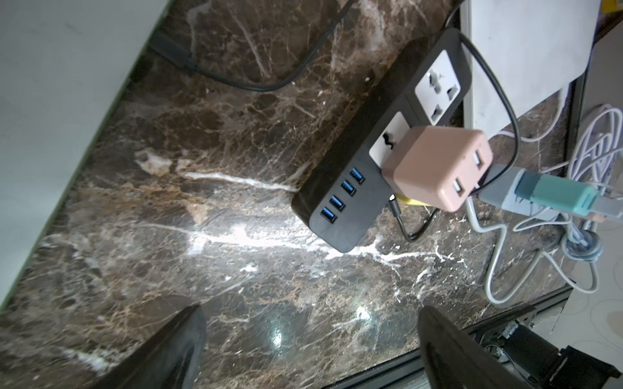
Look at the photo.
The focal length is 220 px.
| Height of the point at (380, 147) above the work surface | 3.0 centimetres |
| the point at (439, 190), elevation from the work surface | 7.5 centimetres |
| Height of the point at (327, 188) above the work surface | 2.8 centimetres |
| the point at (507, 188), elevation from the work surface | 2.9 centimetres |
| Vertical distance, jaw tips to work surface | 7.8 centimetres |
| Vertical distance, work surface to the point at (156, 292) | 0.0 centimetres |
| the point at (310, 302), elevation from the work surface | 0.0 centimetres |
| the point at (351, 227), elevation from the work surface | 3.1 centimetres |
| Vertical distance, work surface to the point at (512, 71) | 1.6 centimetres |
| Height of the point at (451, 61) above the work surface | 2.9 centimetres |
